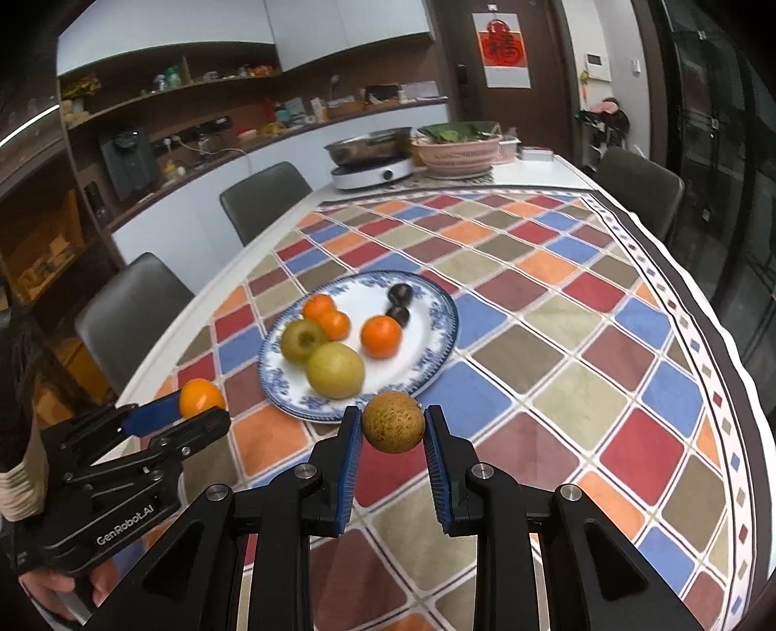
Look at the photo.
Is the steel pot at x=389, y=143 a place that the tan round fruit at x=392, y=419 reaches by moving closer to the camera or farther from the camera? farther
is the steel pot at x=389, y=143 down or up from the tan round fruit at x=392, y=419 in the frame up
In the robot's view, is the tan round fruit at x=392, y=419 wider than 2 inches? no
